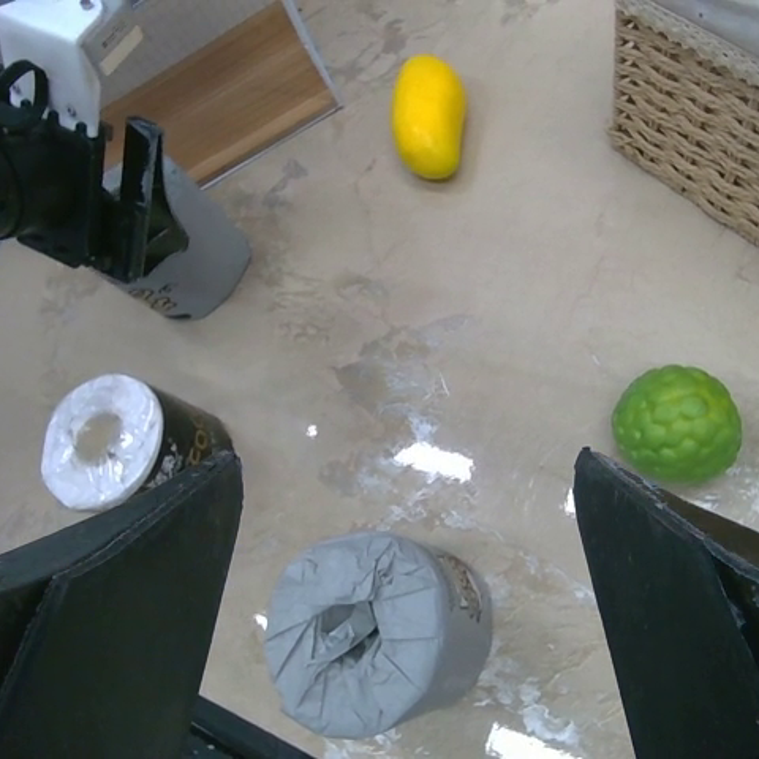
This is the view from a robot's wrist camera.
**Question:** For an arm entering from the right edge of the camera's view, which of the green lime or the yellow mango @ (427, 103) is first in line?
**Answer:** the green lime

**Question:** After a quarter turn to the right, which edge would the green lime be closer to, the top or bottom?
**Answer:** bottom

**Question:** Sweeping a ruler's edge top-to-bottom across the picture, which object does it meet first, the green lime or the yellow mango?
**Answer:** the yellow mango

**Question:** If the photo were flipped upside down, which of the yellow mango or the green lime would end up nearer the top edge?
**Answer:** the green lime

